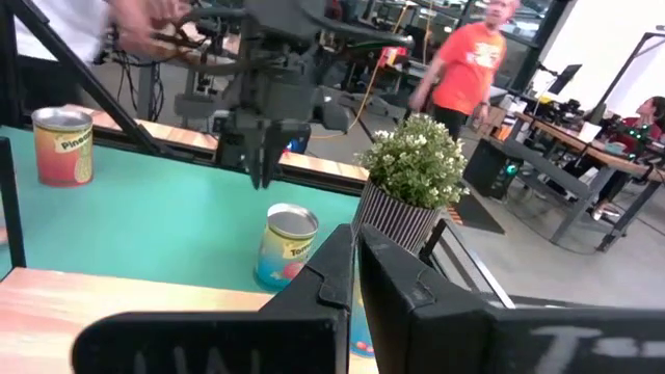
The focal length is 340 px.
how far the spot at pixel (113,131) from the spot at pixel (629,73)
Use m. My estimate is 4.369 m.
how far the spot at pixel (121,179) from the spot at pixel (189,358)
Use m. My estimate is 0.601 m.
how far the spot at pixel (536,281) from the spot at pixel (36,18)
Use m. My estimate is 2.955 m.
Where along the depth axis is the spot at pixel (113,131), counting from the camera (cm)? Looks like 63.2 cm.
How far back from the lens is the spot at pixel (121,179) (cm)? The camera is 54.4 cm from the spot at pixel (121,179).
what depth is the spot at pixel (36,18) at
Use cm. The depth is 50.2 cm.
